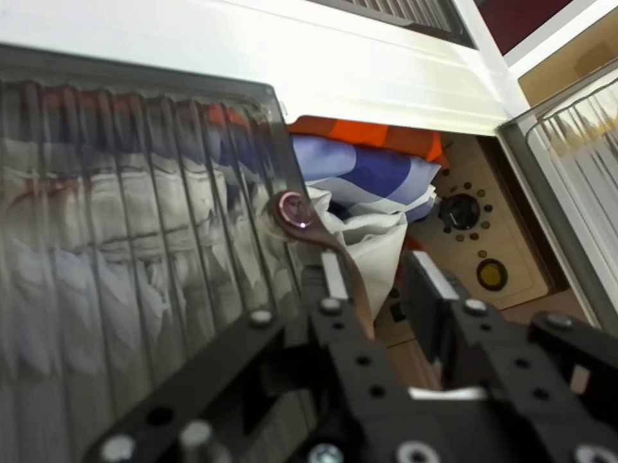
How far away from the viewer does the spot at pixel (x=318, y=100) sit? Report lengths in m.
0.244 m
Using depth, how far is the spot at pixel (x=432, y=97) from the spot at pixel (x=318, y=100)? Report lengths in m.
0.089 m
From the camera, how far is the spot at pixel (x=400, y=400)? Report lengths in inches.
3.4 in
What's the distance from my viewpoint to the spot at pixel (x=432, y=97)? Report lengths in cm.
29.5 cm
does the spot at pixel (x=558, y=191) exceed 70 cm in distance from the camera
No
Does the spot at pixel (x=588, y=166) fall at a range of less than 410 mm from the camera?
Yes
